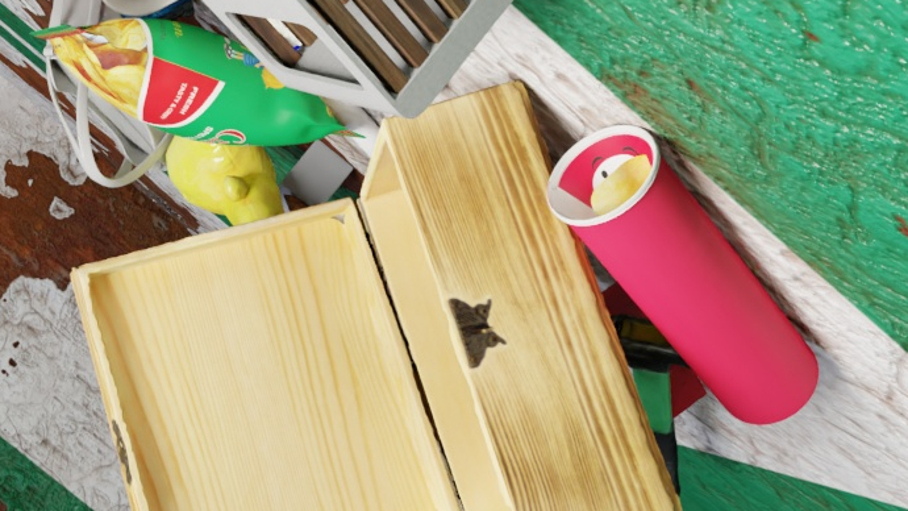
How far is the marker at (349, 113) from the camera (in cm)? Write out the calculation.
Edges: (308, 46), (374, 146)
Real size parallel to the image plane ≈ 10.2 cm
Size in pixels = √((374 - 308)² + (146 - 46)²) = 120 px
Focal length ≈ 1210 px
Depth = focal length × real size / size in pixels = 1210 × 10.2 / 120 = 102.8 cm
